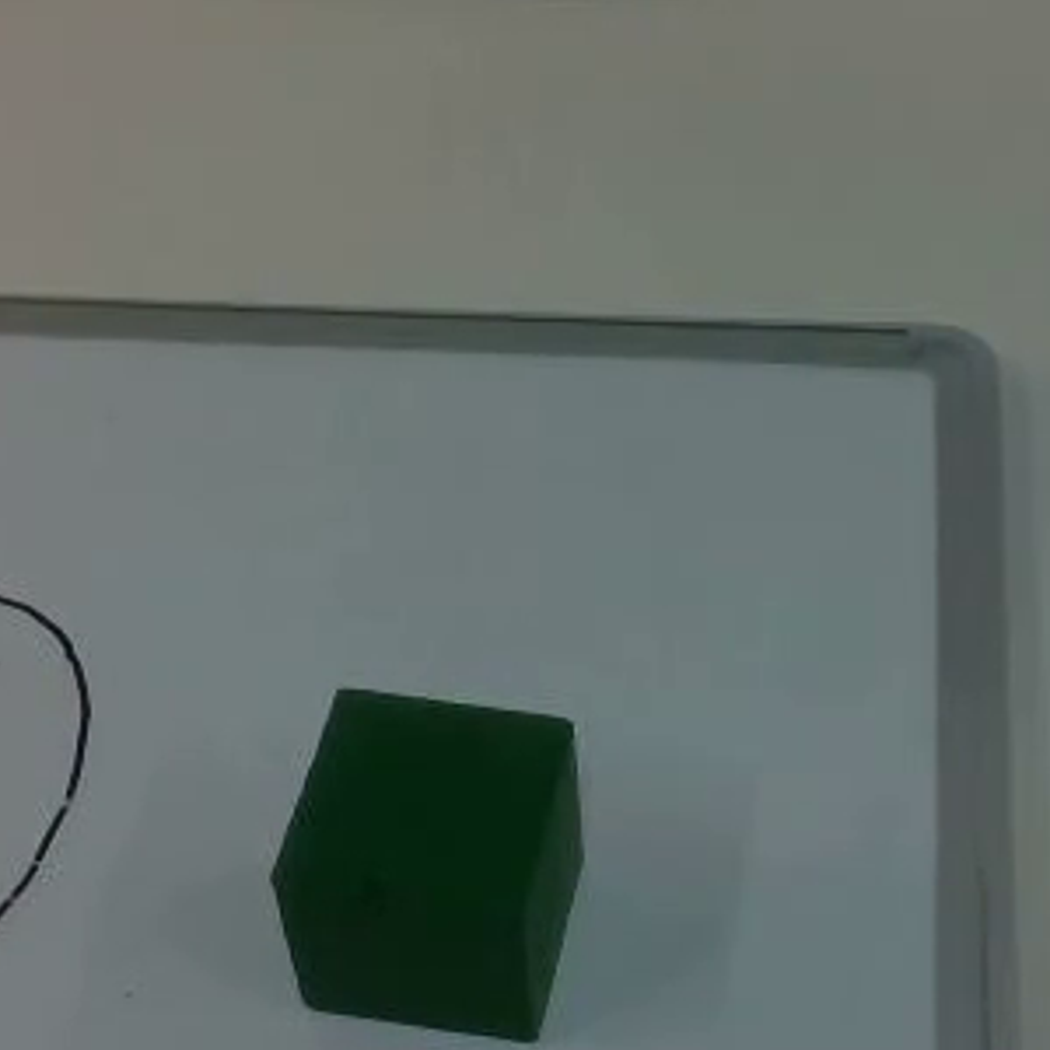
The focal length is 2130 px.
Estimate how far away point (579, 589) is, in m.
0.516
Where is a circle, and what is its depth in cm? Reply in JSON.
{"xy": [78, 740], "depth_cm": 48.9}
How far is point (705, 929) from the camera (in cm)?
44.8
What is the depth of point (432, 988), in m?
0.419
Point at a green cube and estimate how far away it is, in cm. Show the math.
Location: (432, 859)
Edge pixels: (405, 1022), (451, 700)
Span in pixels = sqrt((451 - 405)**2 + (1022 - 700)**2) = 325 px
Real span ~ 6.5 cm
Depth = focal length * real span / span in pixels = 2130 * 6.5 / 325 = 42.6 cm
